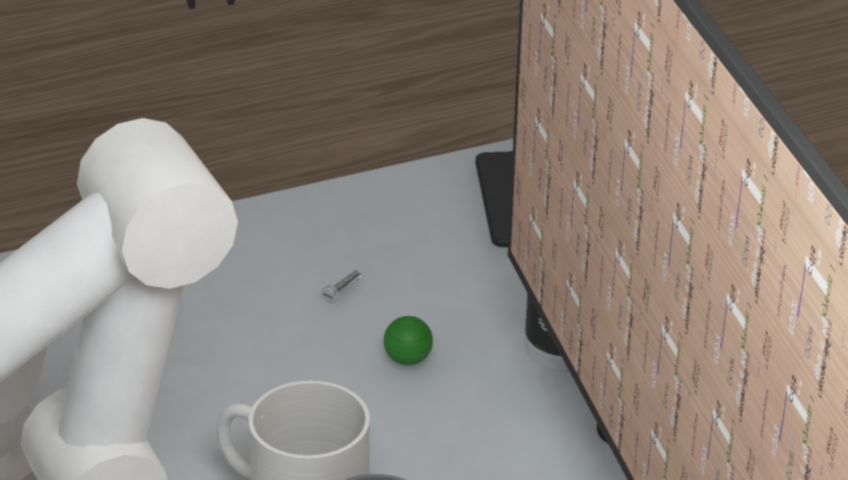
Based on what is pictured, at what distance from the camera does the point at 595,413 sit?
58.09 inches

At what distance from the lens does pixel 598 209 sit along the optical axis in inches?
55.25

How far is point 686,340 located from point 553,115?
251 mm

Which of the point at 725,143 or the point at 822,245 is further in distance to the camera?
the point at 725,143

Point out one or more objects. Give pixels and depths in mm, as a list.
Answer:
- mug [301, 432]: 1566 mm

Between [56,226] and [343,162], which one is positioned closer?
[56,226]

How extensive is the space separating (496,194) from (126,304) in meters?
0.646

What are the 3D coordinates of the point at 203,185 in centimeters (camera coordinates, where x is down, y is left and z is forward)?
(-3.2, 13.1, 126.8)

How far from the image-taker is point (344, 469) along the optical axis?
149.1cm

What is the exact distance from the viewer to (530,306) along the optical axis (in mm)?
1699

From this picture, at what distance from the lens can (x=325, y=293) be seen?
1776 mm

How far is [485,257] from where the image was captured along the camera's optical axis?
183.7 cm

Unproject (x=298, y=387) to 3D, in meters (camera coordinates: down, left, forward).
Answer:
(0.106, 0.090, 1.541)

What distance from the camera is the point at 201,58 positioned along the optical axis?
3.714 meters

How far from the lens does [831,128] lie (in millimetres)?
3561

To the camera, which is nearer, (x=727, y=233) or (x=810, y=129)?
(x=727, y=233)

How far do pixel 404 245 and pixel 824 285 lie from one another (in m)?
0.809

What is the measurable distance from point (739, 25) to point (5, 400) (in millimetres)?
2536
